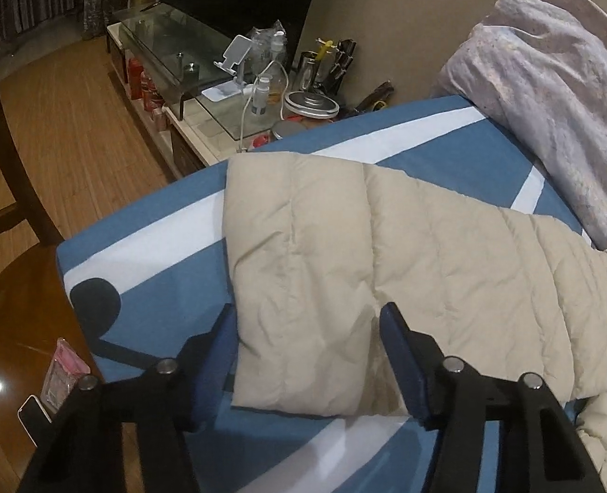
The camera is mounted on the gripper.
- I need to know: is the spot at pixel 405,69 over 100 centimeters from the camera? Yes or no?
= No.
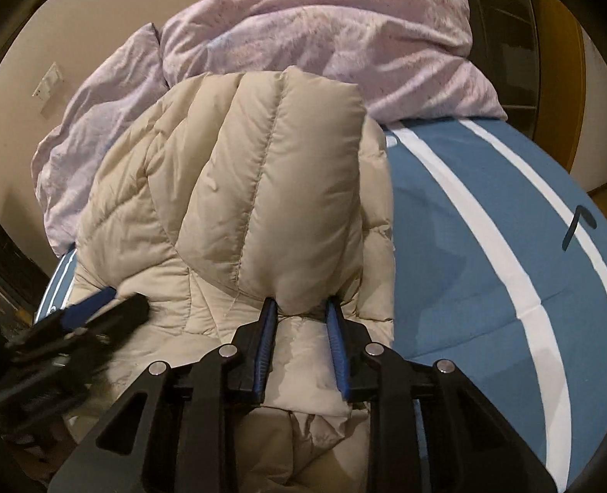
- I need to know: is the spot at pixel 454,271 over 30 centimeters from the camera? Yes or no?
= No.
